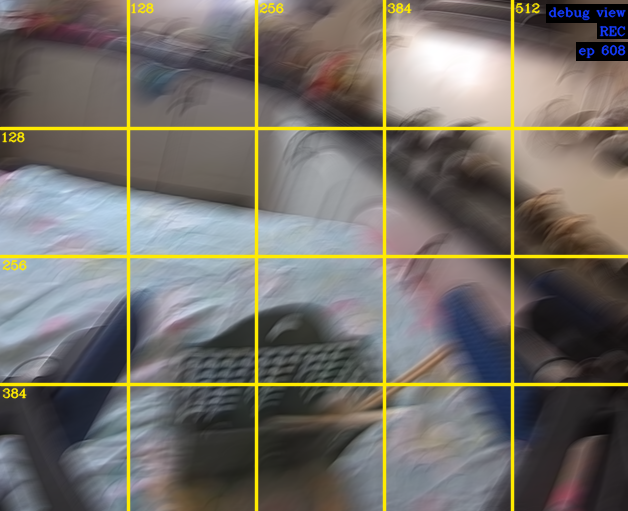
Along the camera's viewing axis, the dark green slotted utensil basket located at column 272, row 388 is 32.2 cm out.
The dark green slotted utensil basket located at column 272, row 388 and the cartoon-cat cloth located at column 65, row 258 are 32.8 cm apart.
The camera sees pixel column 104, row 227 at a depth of 50.0 cm.
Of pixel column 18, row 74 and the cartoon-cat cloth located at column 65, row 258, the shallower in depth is the cartoon-cat cloth located at column 65, row 258.
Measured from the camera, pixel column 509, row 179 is 115.3 cm away.
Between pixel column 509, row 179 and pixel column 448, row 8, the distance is 80.2 cm.
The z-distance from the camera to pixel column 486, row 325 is 9.4 cm.
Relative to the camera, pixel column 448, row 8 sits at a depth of 123.8 cm.
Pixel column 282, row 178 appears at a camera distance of 148.8 cm.
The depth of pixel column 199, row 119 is 151.6 cm.
